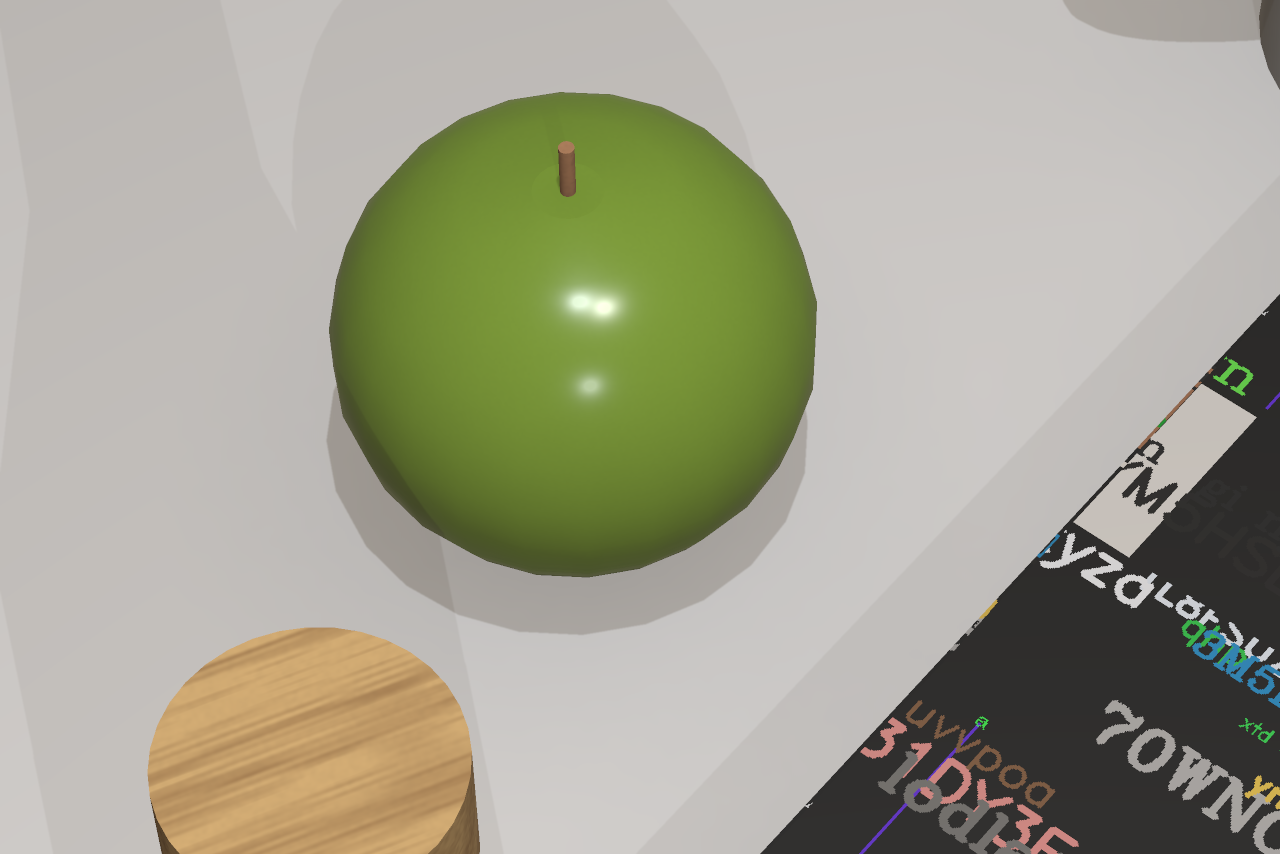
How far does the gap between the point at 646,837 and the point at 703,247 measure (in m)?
0.094

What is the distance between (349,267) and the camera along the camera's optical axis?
639mm

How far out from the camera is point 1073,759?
61.6cm

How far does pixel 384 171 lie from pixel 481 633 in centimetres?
10.0

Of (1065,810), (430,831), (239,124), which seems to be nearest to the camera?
(430,831)

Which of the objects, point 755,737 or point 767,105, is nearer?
point 755,737

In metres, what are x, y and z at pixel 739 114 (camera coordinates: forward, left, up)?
(0.726, -0.018, 0.056)

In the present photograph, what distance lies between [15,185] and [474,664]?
5.19 inches

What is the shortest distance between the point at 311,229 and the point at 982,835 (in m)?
0.178

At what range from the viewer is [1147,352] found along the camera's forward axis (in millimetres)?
693

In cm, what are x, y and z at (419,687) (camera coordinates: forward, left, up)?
(38.0, 2.1, -2.4)

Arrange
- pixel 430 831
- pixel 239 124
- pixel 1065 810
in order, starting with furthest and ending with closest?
pixel 239 124 > pixel 1065 810 > pixel 430 831

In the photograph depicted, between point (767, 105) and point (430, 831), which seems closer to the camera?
point (430, 831)

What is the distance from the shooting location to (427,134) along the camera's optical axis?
72.4cm

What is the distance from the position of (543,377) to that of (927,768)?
3.27 inches

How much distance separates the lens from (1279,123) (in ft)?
2.372

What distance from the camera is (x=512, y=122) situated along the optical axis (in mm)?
636

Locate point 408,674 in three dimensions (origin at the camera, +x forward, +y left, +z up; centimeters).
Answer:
(38.1, 2.2, -2.3)

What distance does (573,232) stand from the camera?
0.618m

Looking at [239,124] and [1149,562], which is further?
[239,124]

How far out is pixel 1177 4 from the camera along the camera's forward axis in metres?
0.740

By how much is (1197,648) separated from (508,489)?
0.109m

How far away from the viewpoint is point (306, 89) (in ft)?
2.398
